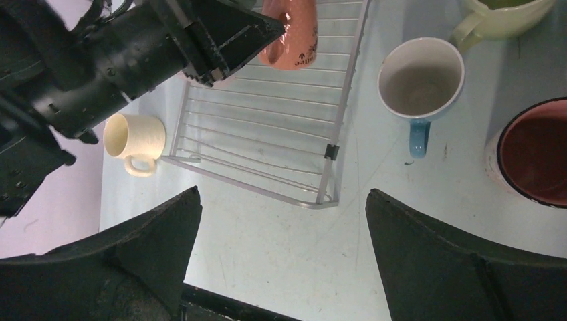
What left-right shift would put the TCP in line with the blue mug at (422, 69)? Right by 16cm.
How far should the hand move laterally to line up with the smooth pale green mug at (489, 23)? Right by 21cm.
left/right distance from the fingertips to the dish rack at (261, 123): Left by 4cm.
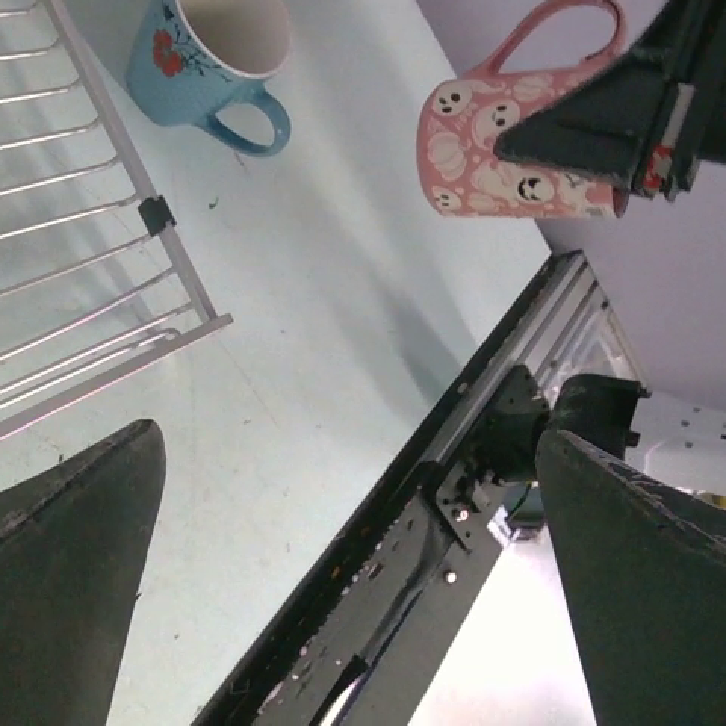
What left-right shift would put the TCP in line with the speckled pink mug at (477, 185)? Right by 8cm.
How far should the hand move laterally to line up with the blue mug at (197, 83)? Left by 9cm.
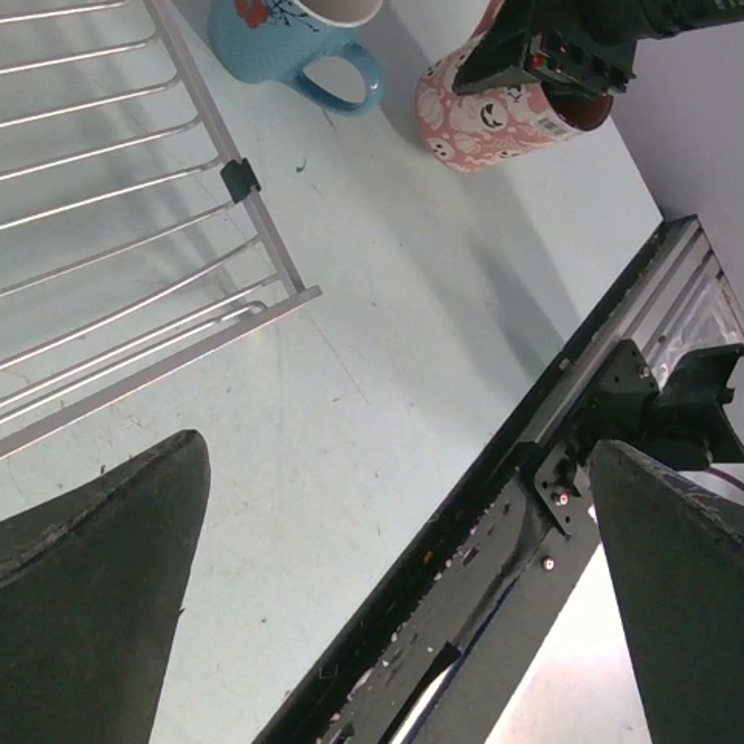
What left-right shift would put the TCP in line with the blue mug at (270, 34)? Left by 7cm.
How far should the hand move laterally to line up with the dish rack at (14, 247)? Left by 20cm.
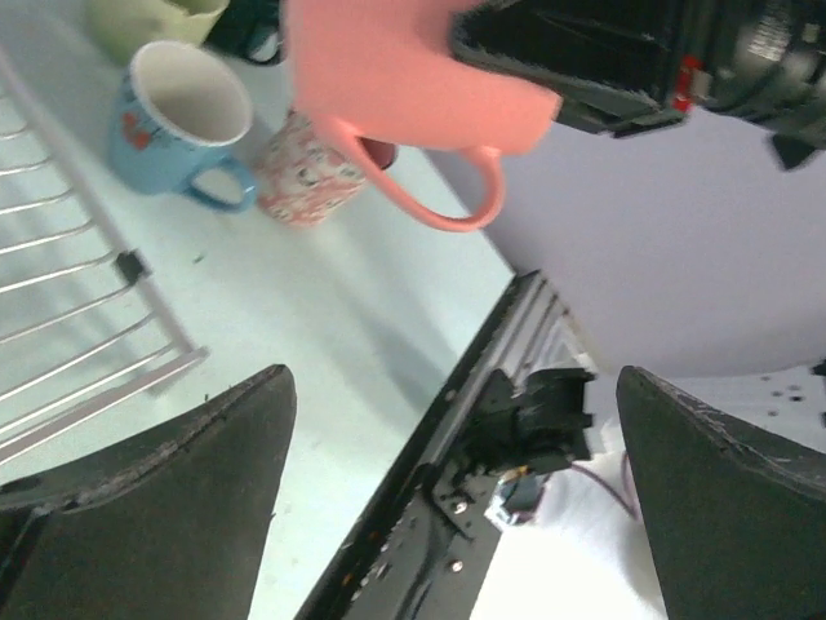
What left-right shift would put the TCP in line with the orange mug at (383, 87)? Left by 3cm.
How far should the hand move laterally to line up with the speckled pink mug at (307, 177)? Left by 13cm.
